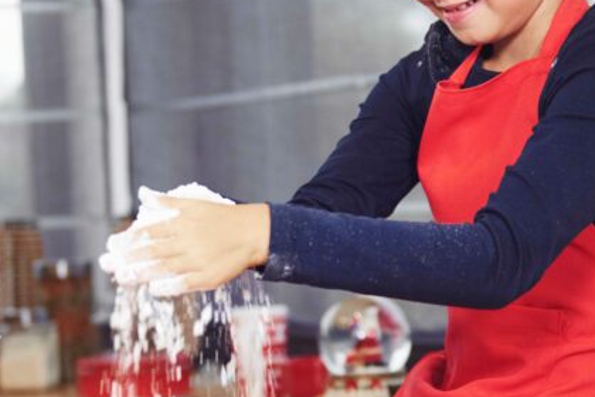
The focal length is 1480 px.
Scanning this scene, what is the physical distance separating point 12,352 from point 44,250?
0.87 m

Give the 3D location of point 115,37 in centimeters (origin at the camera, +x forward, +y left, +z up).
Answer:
(444, 55, 48)

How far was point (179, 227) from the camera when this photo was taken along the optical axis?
1006 mm

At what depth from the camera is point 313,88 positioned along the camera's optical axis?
370 centimetres

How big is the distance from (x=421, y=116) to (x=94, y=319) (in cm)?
239

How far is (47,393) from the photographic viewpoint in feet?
11.2

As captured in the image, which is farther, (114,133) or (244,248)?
(114,133)

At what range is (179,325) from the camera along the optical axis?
2.40m

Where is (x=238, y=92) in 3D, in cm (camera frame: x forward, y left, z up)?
(399, 16, 28)

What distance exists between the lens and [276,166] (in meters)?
3.86

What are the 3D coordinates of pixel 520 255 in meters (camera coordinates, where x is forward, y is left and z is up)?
(1.16, -0.17, -0.04)

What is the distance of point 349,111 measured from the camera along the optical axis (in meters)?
3.57

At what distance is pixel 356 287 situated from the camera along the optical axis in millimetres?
1097

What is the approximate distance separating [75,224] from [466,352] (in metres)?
3.06

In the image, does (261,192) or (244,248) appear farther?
(261,192)

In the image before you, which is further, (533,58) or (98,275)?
(98,275)

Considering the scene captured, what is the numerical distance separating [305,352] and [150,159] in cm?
105

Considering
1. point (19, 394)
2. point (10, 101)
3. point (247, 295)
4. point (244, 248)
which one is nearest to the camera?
point (244, 248)

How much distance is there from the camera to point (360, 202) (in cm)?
155

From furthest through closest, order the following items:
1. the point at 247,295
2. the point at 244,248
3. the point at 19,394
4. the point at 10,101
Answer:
the point at 10,101 > the point at 19,394 > the point at 247,295 > the point at 244,248

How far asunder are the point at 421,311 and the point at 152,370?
66 cm

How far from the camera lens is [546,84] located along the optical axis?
135cm

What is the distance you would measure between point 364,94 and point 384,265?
2.45 m
